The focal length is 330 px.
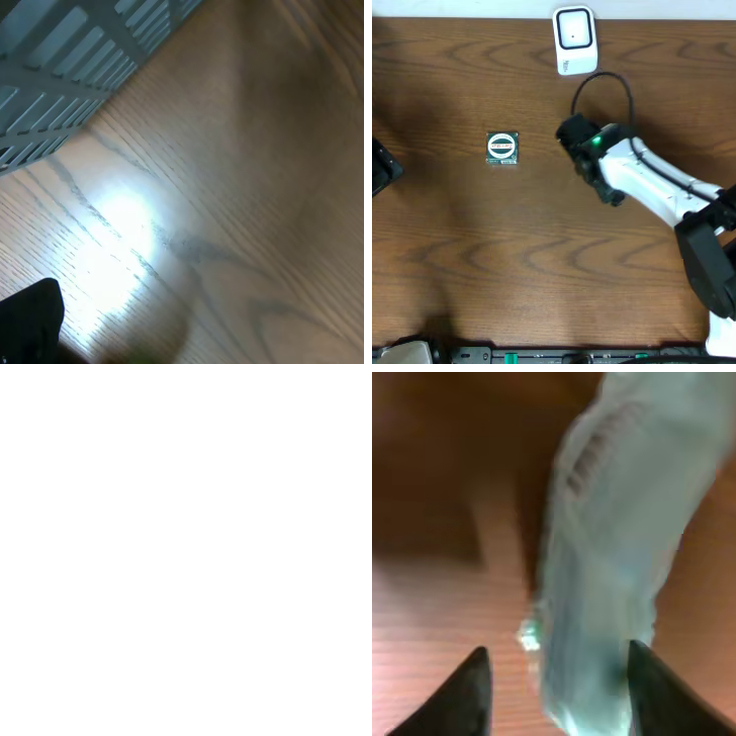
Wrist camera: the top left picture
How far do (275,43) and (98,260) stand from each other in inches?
10.29

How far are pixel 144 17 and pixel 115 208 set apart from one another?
0.19m

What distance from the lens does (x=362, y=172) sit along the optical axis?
29.7 cm

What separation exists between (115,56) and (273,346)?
12.18 inches

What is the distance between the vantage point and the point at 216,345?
335 mm

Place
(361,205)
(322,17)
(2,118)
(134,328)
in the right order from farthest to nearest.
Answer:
1. (134,328)
2. (361,205)
3. (322,17)
4. (2,118)

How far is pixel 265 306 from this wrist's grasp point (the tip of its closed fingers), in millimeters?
259

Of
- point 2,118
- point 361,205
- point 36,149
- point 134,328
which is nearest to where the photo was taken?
point 2,118

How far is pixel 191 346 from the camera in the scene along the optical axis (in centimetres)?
33.6

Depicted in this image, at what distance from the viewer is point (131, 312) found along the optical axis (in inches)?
13.17

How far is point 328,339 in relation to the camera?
12.82 inches

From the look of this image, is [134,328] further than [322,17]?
Yes

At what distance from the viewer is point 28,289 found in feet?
0.29

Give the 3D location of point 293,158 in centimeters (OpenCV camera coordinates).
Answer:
(10.6, -2.2, 30.0)

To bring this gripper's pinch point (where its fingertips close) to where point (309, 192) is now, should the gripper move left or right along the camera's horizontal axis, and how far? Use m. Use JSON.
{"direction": "right", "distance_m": 0.112}

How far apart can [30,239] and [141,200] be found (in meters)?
0.11

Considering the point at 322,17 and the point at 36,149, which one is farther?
the point at 322,17

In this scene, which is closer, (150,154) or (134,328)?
(150,154)

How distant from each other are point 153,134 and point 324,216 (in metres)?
0.18

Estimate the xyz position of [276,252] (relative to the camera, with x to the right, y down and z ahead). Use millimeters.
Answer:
(94, 69, 315)

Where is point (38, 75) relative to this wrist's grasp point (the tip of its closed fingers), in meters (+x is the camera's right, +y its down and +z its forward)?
(-0.068, -0.078, 0.046)

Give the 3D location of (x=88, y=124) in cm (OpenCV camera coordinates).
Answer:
(-8.4, -5.2, 30.8)

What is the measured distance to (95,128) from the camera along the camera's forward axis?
0.31 metres

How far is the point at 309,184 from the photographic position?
0.30 metres

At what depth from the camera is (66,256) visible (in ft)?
1.08

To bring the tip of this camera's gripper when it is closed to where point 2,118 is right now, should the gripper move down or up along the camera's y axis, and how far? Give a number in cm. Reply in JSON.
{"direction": "up", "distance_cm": 6.1}

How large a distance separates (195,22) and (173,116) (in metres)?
0.09
